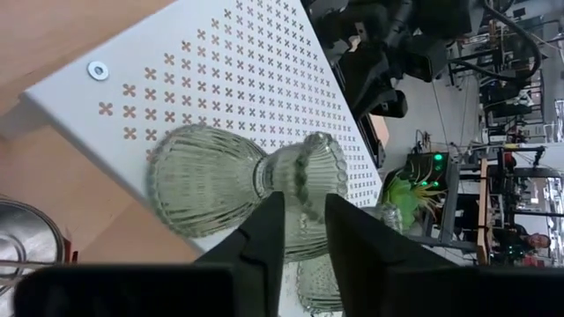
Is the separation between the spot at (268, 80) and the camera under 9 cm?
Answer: No.
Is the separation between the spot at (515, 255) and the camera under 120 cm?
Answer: No.
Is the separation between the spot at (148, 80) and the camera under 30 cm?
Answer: Yes.
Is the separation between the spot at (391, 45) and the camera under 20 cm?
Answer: No.
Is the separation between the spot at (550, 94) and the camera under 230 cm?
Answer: No.
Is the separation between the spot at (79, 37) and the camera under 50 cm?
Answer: Yes.
